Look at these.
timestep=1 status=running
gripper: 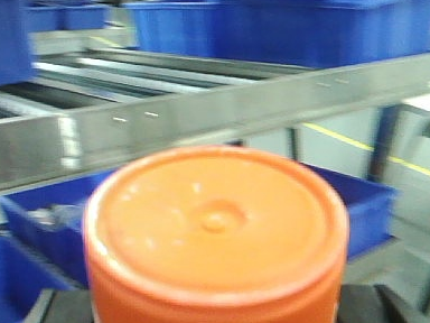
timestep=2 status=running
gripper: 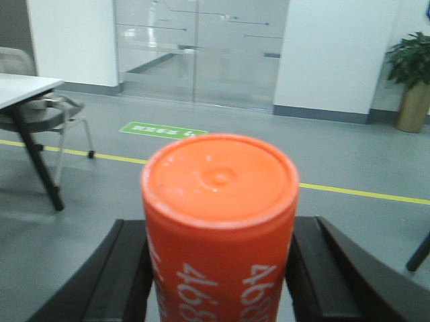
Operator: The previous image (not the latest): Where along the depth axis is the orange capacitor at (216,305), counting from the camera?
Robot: 3.0 inches
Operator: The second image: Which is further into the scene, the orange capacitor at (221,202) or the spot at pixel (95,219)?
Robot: the spot at pixel (95,219)
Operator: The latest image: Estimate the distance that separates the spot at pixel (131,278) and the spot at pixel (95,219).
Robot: 72.2 inches
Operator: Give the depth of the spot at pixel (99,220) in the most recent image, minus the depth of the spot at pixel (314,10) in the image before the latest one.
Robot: 17.7 inches
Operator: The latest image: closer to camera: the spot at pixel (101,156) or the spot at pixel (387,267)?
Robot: the spot at pixel (387,267)
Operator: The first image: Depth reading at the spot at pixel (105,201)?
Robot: 3.8 inches
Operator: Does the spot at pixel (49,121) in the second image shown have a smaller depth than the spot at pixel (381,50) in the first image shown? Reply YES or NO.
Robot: NO
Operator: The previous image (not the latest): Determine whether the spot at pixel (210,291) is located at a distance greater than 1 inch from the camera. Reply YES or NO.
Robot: YES
